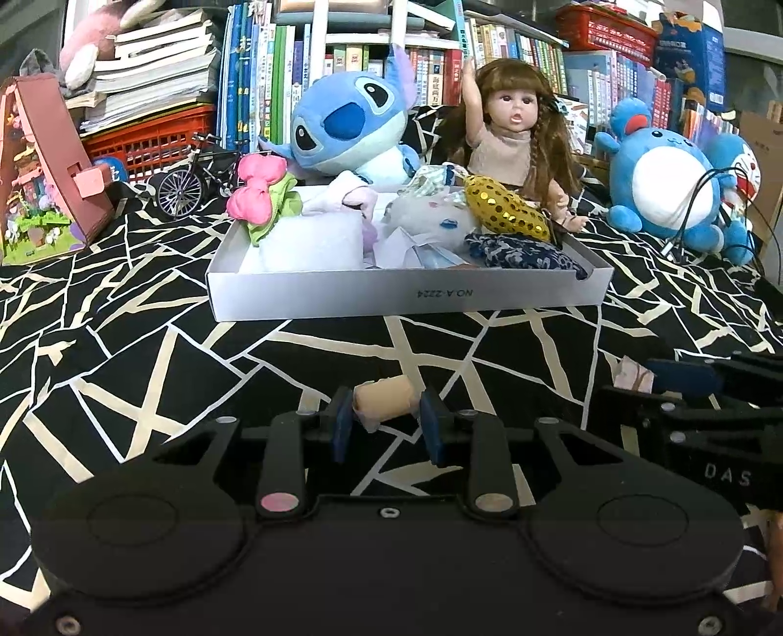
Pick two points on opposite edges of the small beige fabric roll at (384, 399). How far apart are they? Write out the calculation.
Real size: about 1.8 cm
Edges: (376, 382), (393, 418)
Size in the image = sqrt((393 - 376)^2 + (418 - 382)^2) = 40 px
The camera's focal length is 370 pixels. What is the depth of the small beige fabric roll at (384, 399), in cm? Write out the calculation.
Distance = focal length * real size / size in the image = 370 * 1.8 / 40 = 16.6 cm
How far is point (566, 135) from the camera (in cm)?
42.0
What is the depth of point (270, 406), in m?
0.171
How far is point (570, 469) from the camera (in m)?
0.063
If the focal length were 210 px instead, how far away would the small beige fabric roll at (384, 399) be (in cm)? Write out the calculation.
Distance = focal length * real size / size in the image = 210 * 1.8 / 40 = 9.4 cm
